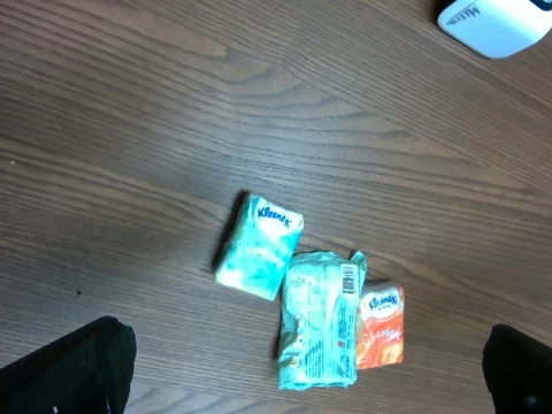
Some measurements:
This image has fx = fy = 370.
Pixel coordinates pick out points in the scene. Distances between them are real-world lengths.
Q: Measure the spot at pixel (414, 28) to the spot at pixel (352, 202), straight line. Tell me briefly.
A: Best guess: 177 mm.
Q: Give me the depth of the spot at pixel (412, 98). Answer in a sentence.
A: That's 351 mm.
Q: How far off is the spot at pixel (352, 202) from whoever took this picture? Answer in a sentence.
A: It's roughly 346 mm from the lens.
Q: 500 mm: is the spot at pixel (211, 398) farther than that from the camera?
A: no
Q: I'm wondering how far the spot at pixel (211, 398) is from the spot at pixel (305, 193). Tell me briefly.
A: Estimated: 199 mm.
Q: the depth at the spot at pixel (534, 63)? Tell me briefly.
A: About 386 mm from the camera.
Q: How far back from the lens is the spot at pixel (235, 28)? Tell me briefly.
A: 303 mm or so.
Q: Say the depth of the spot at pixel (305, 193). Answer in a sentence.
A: The camera is 333 mm from the spot at pixel (305, 193).
